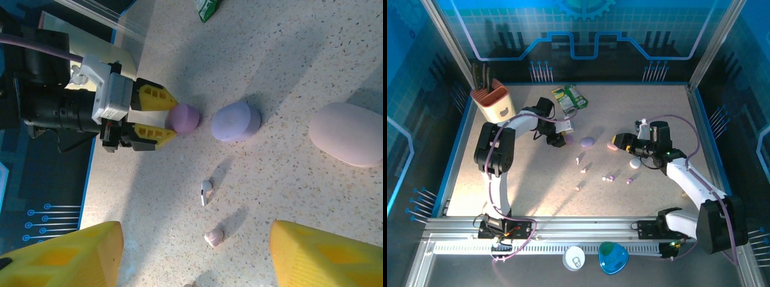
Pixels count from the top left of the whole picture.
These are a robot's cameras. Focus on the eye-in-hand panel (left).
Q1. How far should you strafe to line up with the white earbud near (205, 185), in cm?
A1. 1.5 cm right

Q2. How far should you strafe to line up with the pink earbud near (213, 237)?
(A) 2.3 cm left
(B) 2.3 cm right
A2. B

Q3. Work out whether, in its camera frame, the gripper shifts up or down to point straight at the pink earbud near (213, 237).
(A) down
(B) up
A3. A

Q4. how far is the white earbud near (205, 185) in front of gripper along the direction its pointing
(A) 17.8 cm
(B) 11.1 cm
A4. A

